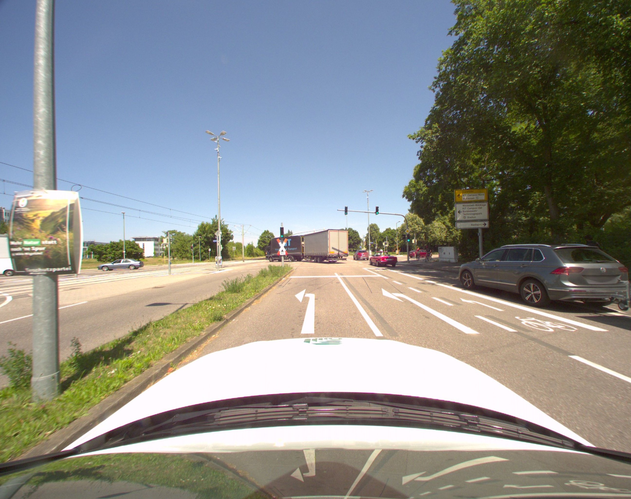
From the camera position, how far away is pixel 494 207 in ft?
60.4

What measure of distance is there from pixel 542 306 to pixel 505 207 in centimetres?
1814

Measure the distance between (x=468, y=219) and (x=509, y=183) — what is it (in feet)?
13.7

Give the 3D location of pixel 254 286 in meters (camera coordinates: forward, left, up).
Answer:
(8.71, 2.41, -1.41)

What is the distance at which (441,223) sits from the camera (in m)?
64.3

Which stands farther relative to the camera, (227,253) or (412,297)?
(227,253)

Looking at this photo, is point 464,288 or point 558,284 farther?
point 464,288

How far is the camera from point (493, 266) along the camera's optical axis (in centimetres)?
756

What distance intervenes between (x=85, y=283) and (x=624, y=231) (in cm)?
2972

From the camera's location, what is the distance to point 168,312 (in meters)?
6.11

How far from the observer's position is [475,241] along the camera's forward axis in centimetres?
1901

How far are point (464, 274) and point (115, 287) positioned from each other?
637 inches

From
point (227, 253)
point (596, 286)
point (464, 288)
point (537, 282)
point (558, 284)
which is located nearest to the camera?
point (596, 286)

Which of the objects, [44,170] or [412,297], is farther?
[412,297]

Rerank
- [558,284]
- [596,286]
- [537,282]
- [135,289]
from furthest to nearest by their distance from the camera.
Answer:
[135,289], [537,282], [558,284], [596,286]

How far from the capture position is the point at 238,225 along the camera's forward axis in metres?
46.8

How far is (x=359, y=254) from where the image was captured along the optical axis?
34.6 metres

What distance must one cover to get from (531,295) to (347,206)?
18.6 meters

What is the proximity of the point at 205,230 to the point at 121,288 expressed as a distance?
43.8 meters

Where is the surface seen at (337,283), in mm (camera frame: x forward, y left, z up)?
(10751, -798, -1583)

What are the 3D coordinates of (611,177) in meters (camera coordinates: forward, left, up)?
(10.31, -12.75, 3.03)

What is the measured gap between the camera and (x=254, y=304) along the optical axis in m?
6.64

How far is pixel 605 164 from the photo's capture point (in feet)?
30.6
